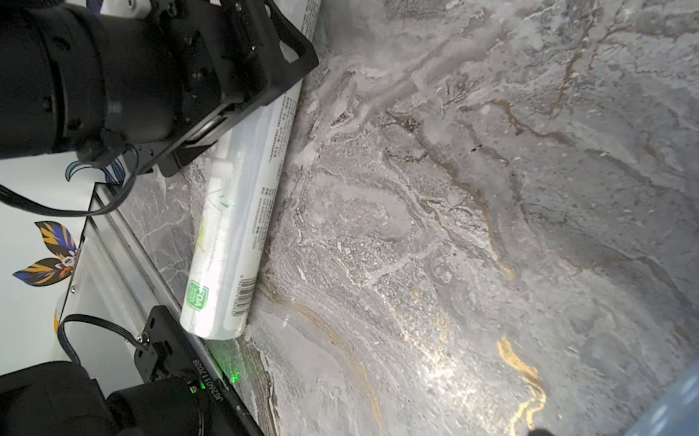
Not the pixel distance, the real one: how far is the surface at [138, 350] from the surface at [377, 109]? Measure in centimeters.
31.1 cm
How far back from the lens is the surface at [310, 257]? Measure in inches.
10.7 in
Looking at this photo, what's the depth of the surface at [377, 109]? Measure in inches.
9.9 in
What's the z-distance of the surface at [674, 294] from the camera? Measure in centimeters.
16.0 cm
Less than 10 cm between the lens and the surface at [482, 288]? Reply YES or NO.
NO
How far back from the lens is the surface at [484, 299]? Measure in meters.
0.202 m
